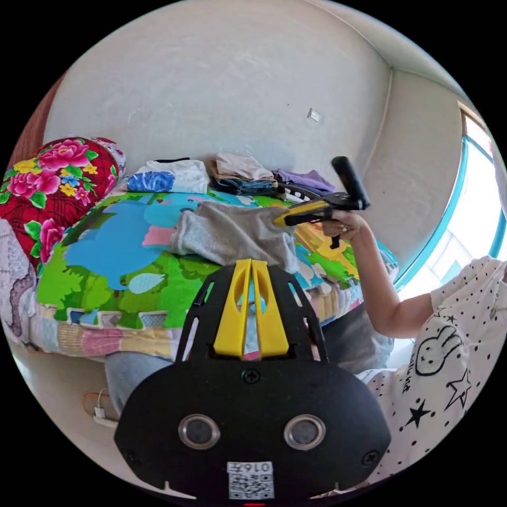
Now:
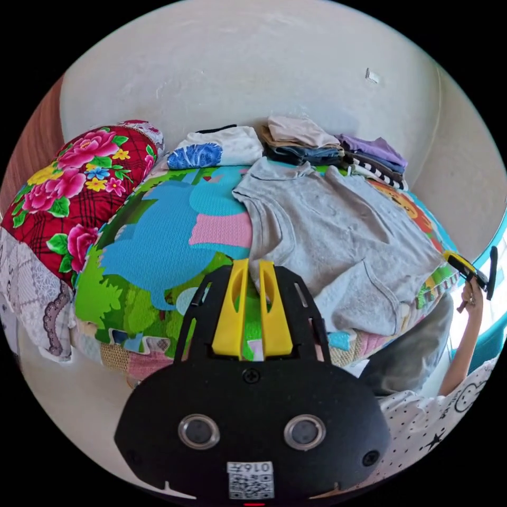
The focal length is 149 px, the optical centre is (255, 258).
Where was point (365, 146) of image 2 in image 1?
[296, 177]
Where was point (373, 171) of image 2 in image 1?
[302, 197]
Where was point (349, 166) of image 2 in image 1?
[282, 195]
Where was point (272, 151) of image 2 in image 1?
[216, 182]
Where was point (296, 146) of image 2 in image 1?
[236, 178]
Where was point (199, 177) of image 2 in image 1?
[153, 199]
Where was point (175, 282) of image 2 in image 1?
[129, 270]
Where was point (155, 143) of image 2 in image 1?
[118, 165]
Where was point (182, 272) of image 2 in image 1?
[135, 263]
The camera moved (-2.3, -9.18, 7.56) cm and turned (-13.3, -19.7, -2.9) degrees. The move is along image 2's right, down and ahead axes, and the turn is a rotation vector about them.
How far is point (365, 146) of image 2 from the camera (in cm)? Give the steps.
Same point in image 1: (296, 177)
Lens distortion: too large to triangulate
Depth ≈ 51.3 cm
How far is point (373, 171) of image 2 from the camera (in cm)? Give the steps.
Same point in image 1: (302, 197)
Lens distortion: too large to triangulate
Depth ≈ 54.6 cm
